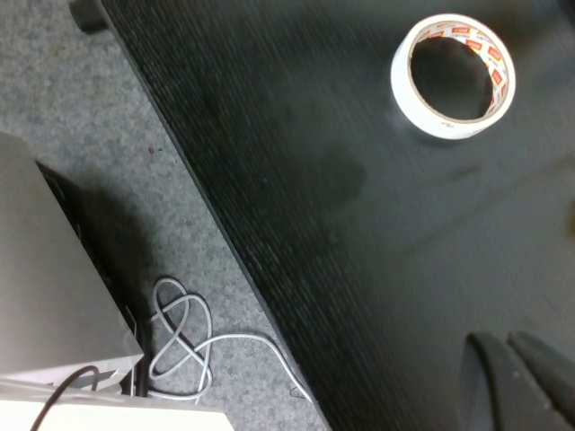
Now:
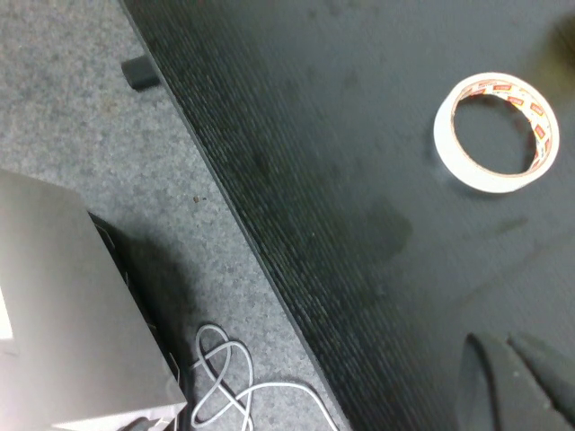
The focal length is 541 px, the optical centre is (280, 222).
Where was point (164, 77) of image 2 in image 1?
[107, 11]
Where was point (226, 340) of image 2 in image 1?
[185, 294]
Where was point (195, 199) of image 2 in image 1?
[150, 150]
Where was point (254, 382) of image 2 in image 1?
[213, 335]
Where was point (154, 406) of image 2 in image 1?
[111, 358]
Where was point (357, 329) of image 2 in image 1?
[308, 275]
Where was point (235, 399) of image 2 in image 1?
[194, 350]
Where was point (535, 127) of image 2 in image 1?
[492, 72]
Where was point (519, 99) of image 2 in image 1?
[477, 42]
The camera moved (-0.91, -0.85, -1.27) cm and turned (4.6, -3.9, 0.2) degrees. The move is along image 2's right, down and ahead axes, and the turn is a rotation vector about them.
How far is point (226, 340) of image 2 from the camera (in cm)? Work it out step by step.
Match in image 1: (185, 294)
Lens distortion: small
With the camera's turn undone = (185, 294) rotated by (-4.6, 3.9, -0.2) degrees = (222, 338)
Parallax in x = 222 - 226 = -4 px, too small to triangulate
Estimated depth: about 104.5 cm
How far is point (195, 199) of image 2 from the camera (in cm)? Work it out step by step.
Match in image 1: (150, 150)
Lens distortion: small
With the camera's turn undone = (150, 150) rotated by (-4.6, 3.9, -0.2) degrees = (189, 195)
Parallax in x = 189 - 195 = -6 px, too small to triangulate
Estimated depth: about 112.4 cm
